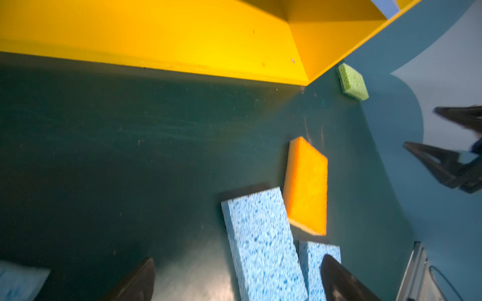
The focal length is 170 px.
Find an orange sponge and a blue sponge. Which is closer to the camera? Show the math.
Orange sponge: pixel (305, 190), depth ≈ 22.4 cm
Blue sponge: pixel (260, 236), depth ≈ 17.3 cm
Depths: 17.3 < 22.4
Closer to the camera: blue sponge
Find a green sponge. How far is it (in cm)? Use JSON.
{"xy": [352, 80], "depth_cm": 43.7}
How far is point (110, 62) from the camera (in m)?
0.14
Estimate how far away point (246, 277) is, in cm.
15.5
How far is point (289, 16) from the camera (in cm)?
31.0
